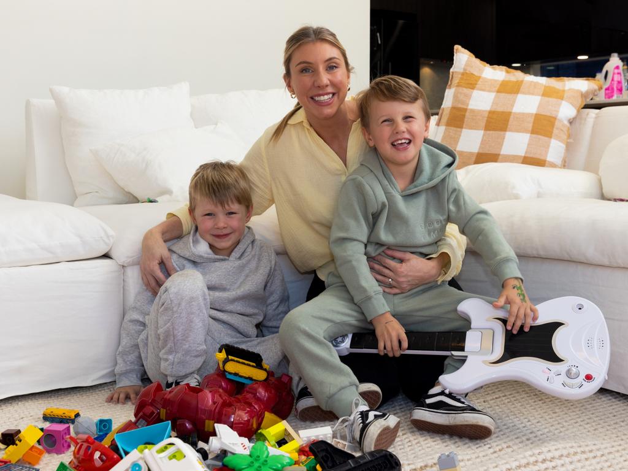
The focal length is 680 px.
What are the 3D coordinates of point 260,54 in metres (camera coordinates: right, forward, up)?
(-0.23, 2.89, 0.77)

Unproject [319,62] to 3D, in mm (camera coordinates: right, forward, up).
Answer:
(11, 1435, 365)

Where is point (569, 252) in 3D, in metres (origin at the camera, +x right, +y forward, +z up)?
(0.52, 1.39, -0.04)

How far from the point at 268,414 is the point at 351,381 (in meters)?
0.16

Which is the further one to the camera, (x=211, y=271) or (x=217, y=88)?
(x=217, y=88)

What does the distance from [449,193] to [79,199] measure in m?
1.20

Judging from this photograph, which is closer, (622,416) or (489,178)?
(622,416)

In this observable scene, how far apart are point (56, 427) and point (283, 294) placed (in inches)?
23.4

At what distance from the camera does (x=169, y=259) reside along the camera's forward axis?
4.90 ft

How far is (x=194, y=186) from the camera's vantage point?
152cm

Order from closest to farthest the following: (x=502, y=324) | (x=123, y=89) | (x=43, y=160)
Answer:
1. (x=502, y=324)
2. (x=43, y=160)
3. (x=123, y=89)

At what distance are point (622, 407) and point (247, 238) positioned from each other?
0.86 m

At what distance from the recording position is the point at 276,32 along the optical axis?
9.61 feet

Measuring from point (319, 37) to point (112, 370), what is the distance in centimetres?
87

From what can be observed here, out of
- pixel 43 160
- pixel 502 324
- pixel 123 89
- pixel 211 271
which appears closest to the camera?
pixel 502 324

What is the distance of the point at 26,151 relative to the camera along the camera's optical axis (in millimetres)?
2264

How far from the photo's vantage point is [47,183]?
213 centimetres

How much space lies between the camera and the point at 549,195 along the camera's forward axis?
5.76 ft

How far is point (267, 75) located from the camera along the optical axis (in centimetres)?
292

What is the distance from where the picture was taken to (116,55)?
99.5 inches

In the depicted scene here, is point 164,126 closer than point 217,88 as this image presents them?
Yes

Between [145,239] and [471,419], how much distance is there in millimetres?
794

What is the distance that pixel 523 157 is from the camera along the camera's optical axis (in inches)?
79.4
